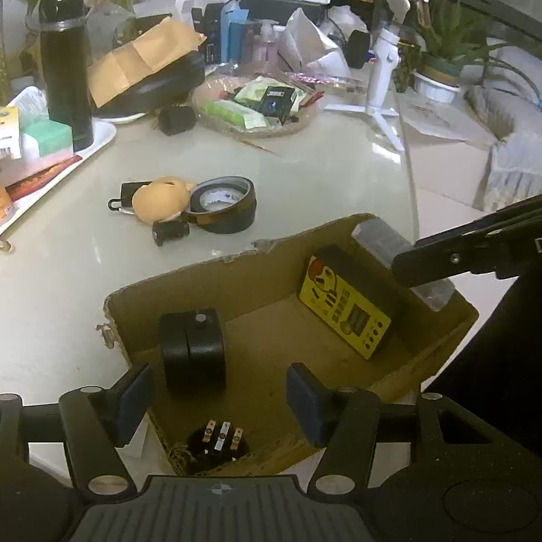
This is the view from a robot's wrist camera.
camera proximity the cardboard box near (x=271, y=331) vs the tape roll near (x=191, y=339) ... The tape roll
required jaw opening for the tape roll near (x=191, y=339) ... 3.9 centimetres
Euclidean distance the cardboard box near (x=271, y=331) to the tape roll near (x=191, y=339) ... 9.5 centimetres
